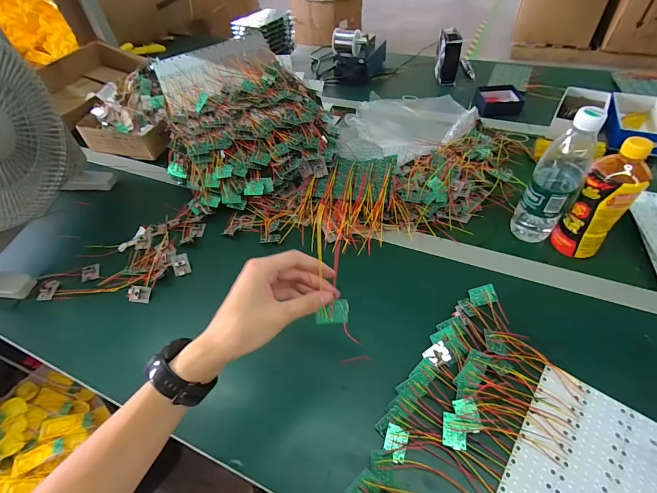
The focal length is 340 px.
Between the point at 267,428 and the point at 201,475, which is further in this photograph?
the point at 201,475

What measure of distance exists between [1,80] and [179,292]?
0.44 m

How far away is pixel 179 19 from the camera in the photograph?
1554 mm

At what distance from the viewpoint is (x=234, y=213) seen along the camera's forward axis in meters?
0.66

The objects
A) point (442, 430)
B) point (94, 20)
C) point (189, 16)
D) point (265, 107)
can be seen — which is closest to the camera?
point (442, 430)

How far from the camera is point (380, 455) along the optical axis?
1.222 ft

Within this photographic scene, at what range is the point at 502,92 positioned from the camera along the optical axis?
2.978 ft

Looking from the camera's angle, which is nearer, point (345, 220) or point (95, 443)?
point (95, 443)

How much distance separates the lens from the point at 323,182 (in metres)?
0.64

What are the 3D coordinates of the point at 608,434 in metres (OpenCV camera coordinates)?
(0.322, 0.215, 0.385)

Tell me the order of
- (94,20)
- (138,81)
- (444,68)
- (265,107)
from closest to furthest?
(265,107) < (138,81) < (444,68) < (94,20)

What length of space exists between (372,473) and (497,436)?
0.504 feet

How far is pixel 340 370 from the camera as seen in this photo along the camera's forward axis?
51.8cm

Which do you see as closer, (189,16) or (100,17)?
(100,17)

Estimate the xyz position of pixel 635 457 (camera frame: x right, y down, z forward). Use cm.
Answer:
(33.7, 23.3, 36.9)

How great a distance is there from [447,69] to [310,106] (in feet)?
1.74

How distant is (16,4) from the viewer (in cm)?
127.8

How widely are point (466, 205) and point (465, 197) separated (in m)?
0.02

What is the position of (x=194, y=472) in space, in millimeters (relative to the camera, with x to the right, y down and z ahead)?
(-409, 691, 1025)

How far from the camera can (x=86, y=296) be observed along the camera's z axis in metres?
0.58

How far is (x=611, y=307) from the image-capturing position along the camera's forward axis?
479 millimetres

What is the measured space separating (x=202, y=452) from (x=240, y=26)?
1107mm

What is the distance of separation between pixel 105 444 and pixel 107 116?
840mm
